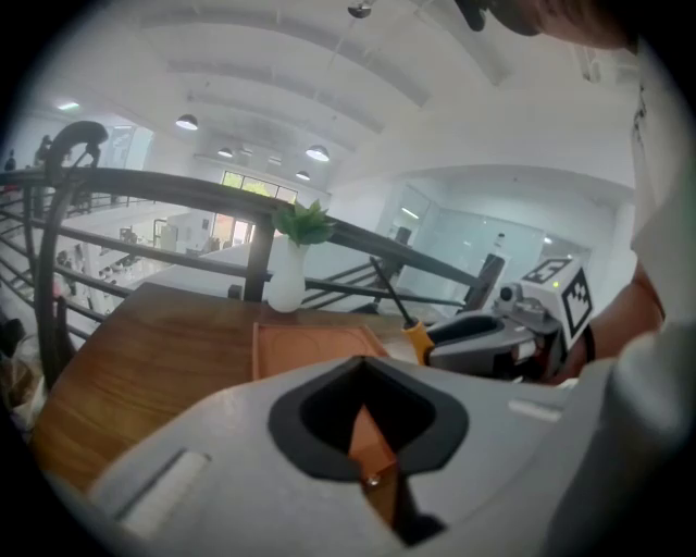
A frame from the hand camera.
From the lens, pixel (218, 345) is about 251 mm away.
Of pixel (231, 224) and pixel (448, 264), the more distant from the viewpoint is pixel (231, 224).
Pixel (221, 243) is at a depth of 6146 mm.
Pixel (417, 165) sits 2184 mm from the camera.
